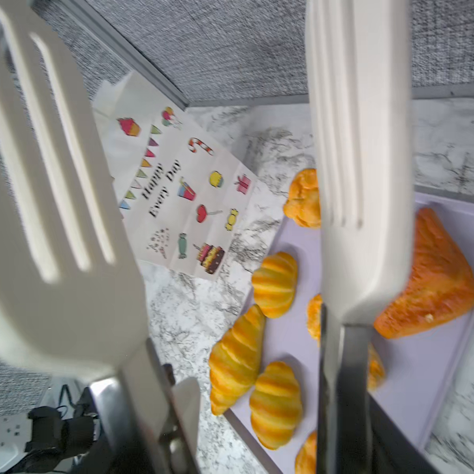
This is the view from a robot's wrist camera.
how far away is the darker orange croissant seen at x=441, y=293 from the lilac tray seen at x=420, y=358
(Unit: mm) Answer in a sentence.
That's roughly 71 mm.
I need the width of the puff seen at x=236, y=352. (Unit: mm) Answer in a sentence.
It measures about 74 mm.
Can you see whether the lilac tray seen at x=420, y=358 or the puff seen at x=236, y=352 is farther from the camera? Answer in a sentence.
The puff is the farther one.
